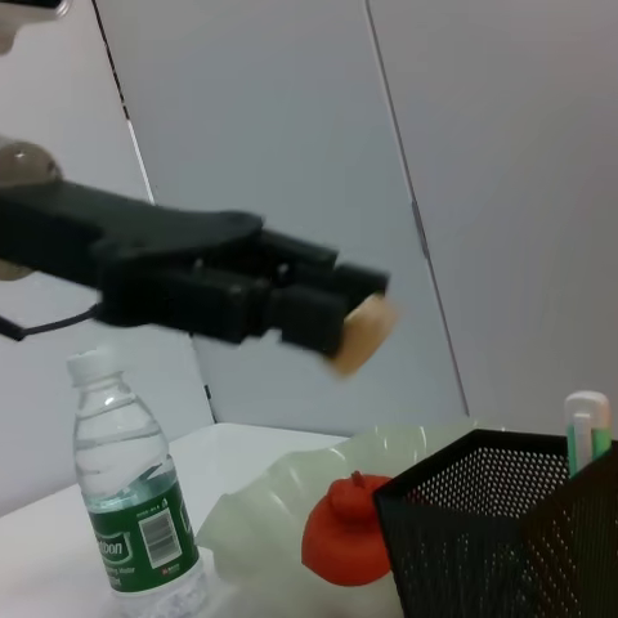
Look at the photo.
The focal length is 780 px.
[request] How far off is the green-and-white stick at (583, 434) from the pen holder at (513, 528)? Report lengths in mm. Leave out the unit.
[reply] 58
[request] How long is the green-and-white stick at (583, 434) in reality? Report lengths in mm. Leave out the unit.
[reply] 27
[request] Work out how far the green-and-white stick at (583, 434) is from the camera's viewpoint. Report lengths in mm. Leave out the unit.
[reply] 302
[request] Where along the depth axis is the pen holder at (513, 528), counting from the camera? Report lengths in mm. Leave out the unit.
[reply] 267
